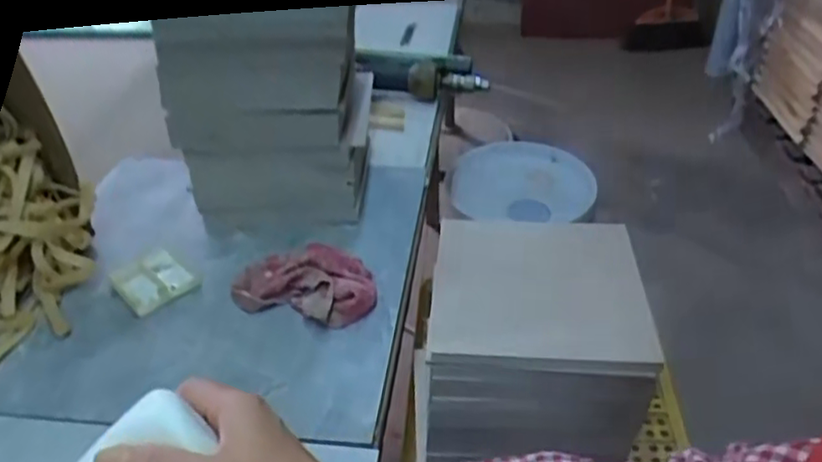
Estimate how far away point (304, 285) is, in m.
0.603
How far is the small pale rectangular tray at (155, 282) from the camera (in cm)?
65.8
